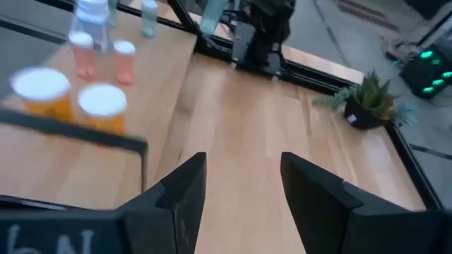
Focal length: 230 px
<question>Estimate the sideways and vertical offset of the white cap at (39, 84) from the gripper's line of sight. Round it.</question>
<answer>Left 19 centimeters, up 1 centimeter</answer>
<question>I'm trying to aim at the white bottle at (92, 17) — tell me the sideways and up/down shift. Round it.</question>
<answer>Left 20 centimeters, up 9 centimeters</answer>
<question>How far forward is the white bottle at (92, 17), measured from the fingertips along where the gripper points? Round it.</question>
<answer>26 centimeters</answer>
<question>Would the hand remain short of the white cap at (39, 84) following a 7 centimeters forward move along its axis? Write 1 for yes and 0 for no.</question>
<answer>1</answer>
